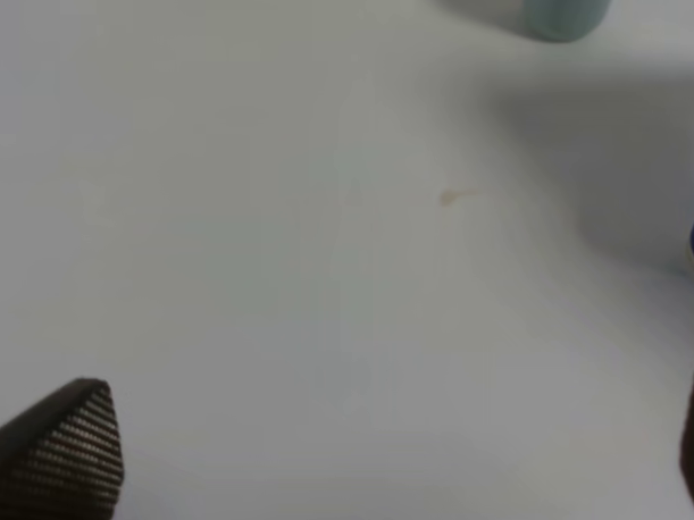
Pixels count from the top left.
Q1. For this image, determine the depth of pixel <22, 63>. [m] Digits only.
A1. 0.537

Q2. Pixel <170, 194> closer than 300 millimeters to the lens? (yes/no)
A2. no

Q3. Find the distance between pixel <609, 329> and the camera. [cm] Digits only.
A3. 38.4

